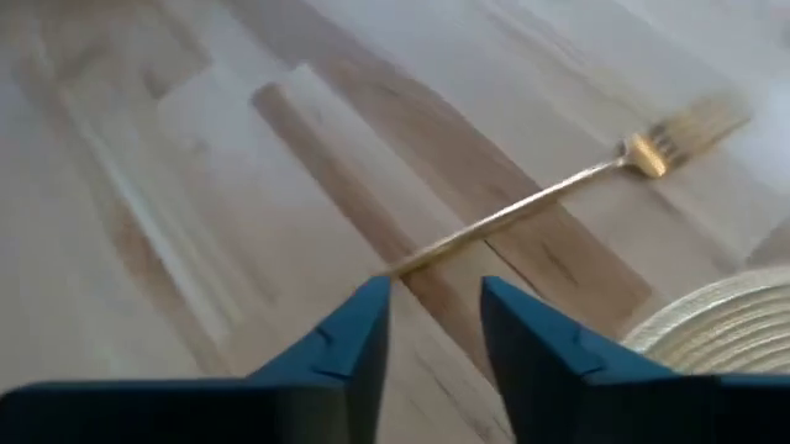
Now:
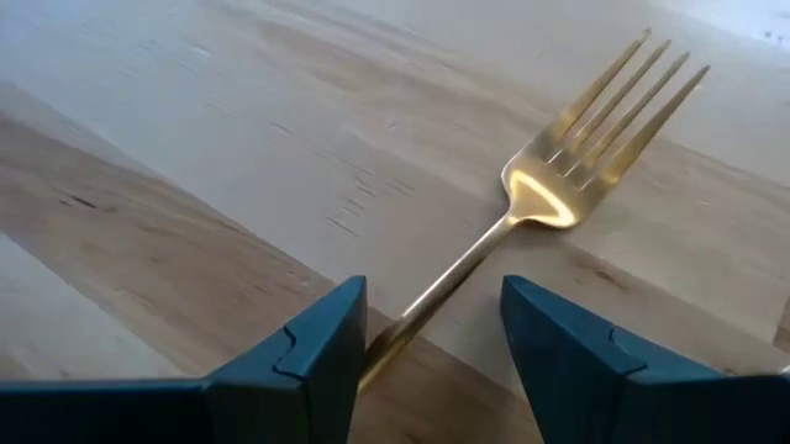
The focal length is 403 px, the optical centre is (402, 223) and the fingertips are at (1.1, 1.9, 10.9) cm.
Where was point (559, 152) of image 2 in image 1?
[660, 138]
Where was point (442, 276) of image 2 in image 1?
[568, 181]
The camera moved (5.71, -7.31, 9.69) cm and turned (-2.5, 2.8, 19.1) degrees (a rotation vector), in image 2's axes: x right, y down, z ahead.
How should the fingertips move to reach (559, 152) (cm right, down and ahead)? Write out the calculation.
In image 1: (660, 138)
Lens distortion: small
Without the rotation = (660, 138) rotated by (2.5, -2.8, -19.1) degrees = (593, 46)
Parallax in y = 46 - 152 = -106 px
Pixels from centre = 46 - 223 = -177 px
Depth = (focal length * move down - pixels from centre * move ahead) / parallax = (403 * (-7.31) - (-177) * 9.69) / (-106) = (-2945.93 - (-1715.13)) / (-106) = -1230.8 / (-106) = 11.6 cm
Right of the camera = (x - centre x) * depth / focal length = (559 - 402) * 11.6 / 403 = 4.5 cm
Down from the camera = (y - centre y) * depth / focal length = (152 - 223) * 11.6 / 403 = -2.0 cm
From the fingertips = (right, down, depth) - fingertips = (4.5, -2.0, 11.6) - (1.1, 1.9, 10.9) = (3.4, -3.9, 0.7) cm
Between the fingers? no
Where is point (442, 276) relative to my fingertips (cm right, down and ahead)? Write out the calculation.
In image 1: (568, 181)
Lens distortion: small
Without the rotation = (568, 181) rotated by (2.5, -2.8, -19.1) degrees = (522, 116)
Parallax in y = 116 - 276 = -160 px
Pixels from centre = 116 - 223 = -107 px
Depth = (focal length * move down - pixels from centre * move ahead) / parallax = (403 * (-7.31) - (-107) * 9.69) / (-160) = (-2945.93 - (-1036.83)) / (-160) = -1909.1 / (-160) = 11.9 cm
Right of the camera = (x - centre x) * depth / focal length = (442 - 402) * 11.9 / 403 = 1.2 cm
Down from the camera = (y - centre y) * depth / focal length = (276 - 223) * 11.9 / 403 = 1.6 cm
From the fingertips = (right, down, depth) - fingertips = (1.2, 1.6, 11.9) - (1.1, 1.9, 10.9) = (0.1, -0.3, 1.0) cm
Between the fingers? maybe
